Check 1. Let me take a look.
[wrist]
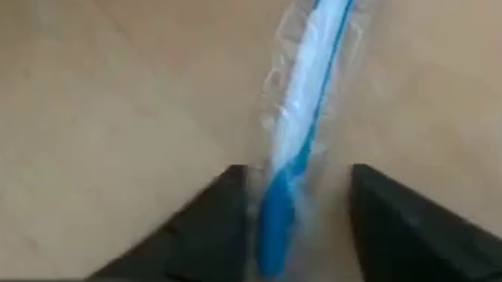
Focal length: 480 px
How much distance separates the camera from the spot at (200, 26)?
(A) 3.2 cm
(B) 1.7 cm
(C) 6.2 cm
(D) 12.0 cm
D

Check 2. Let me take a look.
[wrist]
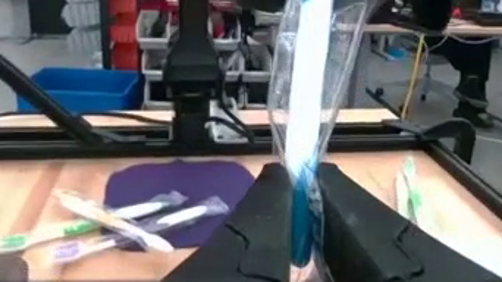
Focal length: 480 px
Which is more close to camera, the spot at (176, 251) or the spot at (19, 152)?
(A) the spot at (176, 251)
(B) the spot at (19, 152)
A

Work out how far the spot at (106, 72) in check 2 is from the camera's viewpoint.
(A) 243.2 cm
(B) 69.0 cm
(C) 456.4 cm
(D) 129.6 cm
A

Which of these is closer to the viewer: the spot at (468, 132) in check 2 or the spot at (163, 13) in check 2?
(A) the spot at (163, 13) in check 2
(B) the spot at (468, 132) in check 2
B

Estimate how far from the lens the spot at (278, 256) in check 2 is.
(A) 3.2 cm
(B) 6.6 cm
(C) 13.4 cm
B

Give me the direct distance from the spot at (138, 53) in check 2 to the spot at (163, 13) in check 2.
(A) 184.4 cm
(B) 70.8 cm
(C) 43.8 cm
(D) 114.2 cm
C

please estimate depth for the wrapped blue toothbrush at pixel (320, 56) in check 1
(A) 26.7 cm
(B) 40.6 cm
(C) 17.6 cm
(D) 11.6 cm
D

